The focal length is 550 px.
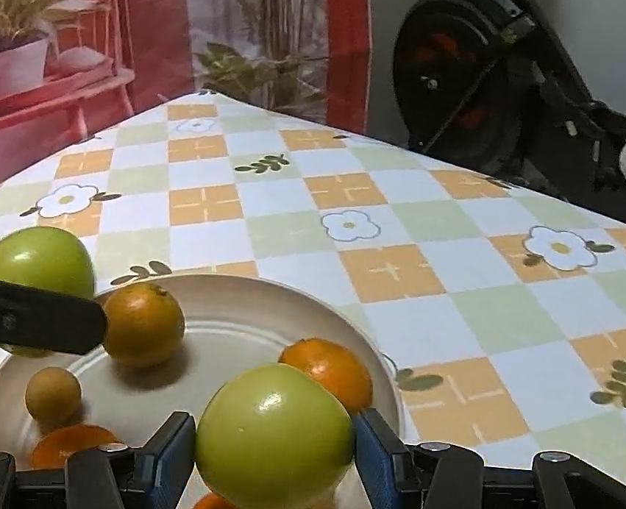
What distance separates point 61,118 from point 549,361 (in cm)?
89.8

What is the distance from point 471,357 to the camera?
288 mm

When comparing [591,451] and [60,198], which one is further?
[60,198]

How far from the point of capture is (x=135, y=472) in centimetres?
9.7

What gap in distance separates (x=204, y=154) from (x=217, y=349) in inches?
10.42

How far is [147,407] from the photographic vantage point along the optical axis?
0.828 ft

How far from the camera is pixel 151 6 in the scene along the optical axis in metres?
0.88

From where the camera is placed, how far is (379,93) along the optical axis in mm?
1547

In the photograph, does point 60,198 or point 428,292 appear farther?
point 60,198

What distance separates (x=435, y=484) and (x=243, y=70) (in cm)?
103.7

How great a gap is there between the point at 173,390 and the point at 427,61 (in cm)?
124.3

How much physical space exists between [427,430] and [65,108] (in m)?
0.88

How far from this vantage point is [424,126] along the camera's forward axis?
55.23 inches

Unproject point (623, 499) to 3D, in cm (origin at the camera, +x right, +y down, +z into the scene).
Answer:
(5.1, 3.8, 7.2)

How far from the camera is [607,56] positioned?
115.3 cm

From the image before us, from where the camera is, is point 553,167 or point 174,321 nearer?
point 174,321

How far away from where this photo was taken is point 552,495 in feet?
0.24

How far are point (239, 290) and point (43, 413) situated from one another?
0.12 metres

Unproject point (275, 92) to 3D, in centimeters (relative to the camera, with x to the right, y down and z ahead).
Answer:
(-7.3, -33.1, 108.4)

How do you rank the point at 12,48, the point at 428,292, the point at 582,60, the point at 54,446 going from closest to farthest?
the point at 54,446 < the point at 428,292 < the point at 12,48 < the point at 582,60

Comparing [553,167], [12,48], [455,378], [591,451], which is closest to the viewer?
[591,451]

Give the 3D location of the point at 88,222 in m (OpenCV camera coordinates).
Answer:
(-0.174, -0.027, 0.402)

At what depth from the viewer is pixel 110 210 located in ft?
1.37
